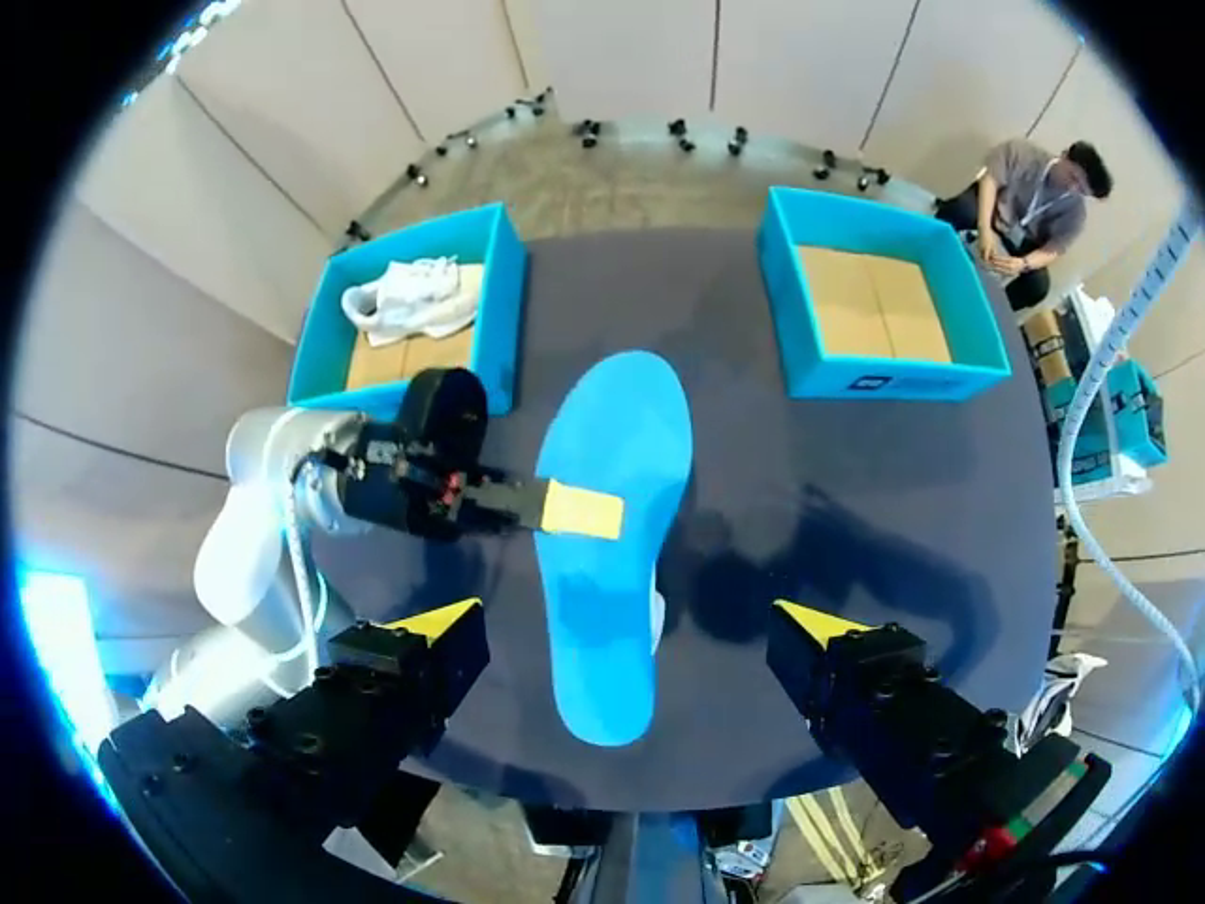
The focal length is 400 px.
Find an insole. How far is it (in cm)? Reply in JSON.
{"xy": [616, 437], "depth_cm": 23.3}
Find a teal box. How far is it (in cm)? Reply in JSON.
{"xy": [801, 217], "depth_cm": 51.4}
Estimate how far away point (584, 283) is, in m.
0.602
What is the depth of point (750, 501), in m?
0.525
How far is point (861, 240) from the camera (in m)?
0.542
